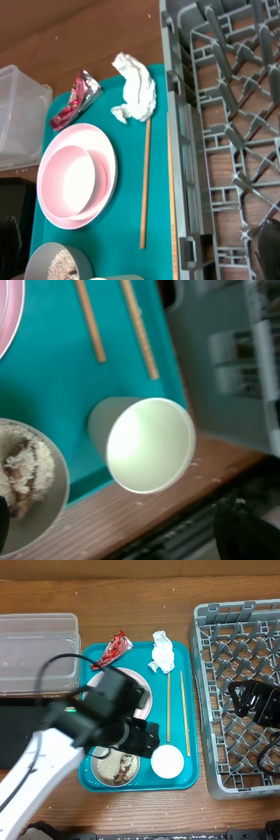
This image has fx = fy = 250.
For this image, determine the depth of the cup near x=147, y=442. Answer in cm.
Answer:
25.3 cm
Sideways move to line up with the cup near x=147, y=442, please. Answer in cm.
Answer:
right 3.5 cm
